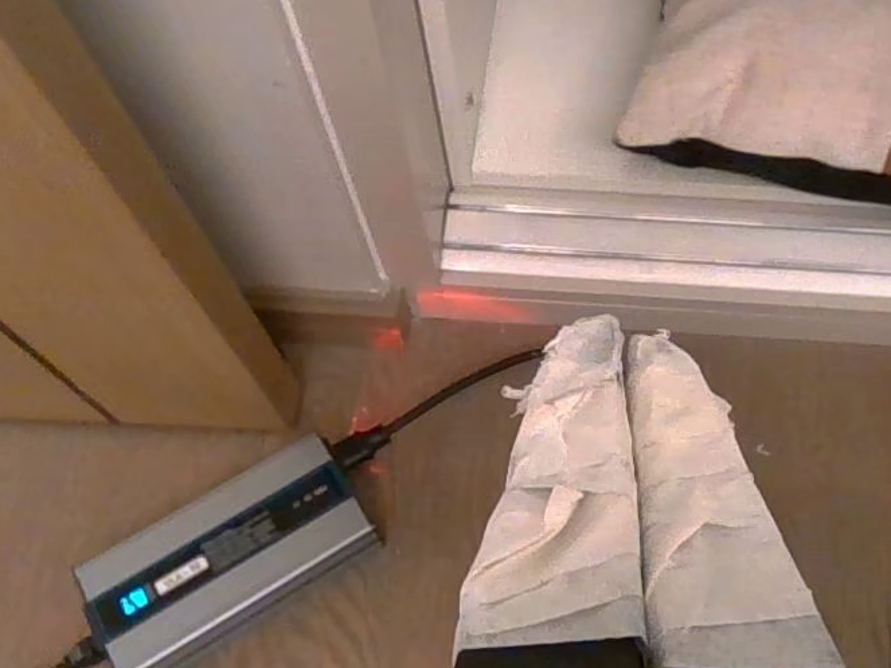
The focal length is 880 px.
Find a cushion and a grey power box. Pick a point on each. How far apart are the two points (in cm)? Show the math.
Cushion: at (890, 65), depth ≈ 66.0 cm
Grey power box: at (276, 528), depth ≈ 67.1 cm
Offset in the image plane ≈ 58.8 cm
Depth offset = 67.1 - 66.0 = 1.1 cm
Distance = √(offset in the image plane² + depth offset²) = √(58.8² + 1.1²) = 58.8 cm
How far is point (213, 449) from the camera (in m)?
0.754
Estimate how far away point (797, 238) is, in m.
0.750
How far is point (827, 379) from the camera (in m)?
0.769
